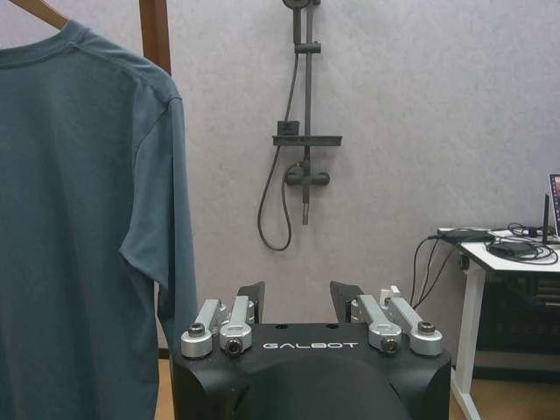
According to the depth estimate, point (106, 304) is 1.6 ft from the camera.
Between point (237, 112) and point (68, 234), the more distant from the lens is point (237, 112).
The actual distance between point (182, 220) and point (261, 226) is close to 3.7 ft.
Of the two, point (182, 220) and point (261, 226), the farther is point (261, 226).
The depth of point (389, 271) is 5.2 ft.
